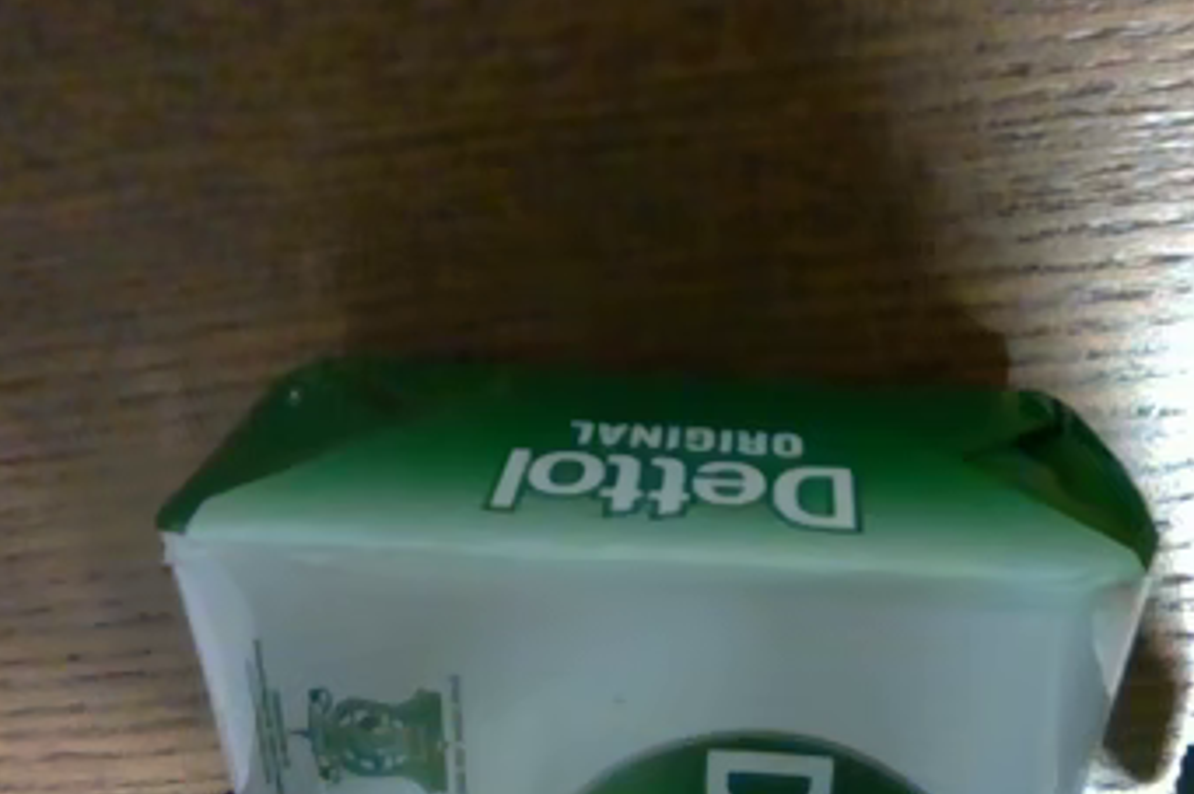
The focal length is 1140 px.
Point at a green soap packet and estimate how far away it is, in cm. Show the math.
Position in the image: (663, 638)
Endpoints: (211, 697), (1108, 697)
Size in the image = 1108 - 211 = 897 px
True size ≈ 5.0 cm
Distance = focal length × true size / size in the image = 1140 × 5.0 / 897 = 6.4 cm
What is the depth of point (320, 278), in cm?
8.1
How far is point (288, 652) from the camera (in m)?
0.06
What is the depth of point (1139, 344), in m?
0.08
